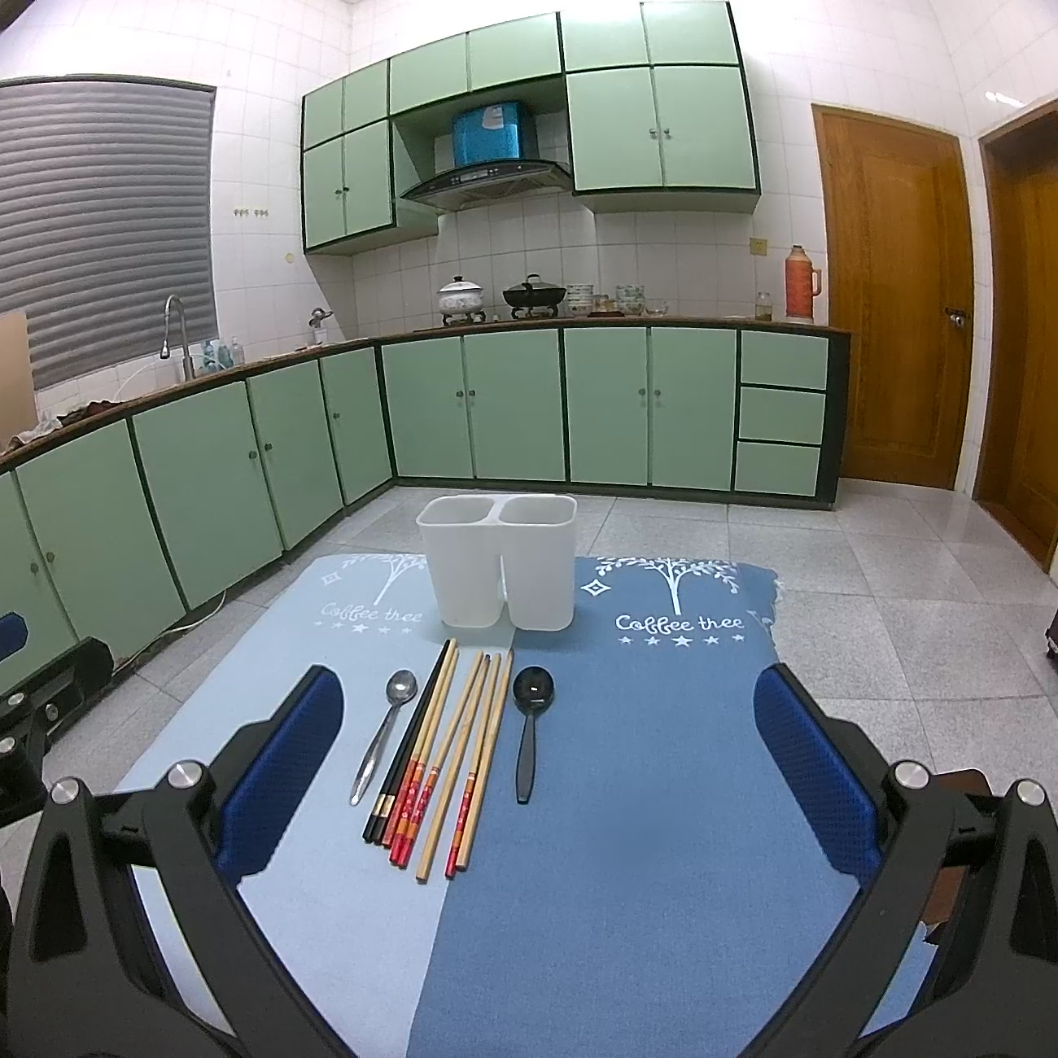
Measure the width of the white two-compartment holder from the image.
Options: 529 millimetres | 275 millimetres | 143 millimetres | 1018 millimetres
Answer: 143 millimetres
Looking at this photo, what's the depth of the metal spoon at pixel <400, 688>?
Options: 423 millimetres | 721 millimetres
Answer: 423 millimetres
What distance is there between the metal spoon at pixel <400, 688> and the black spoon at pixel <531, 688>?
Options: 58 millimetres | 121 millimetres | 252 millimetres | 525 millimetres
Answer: 121 millimetres
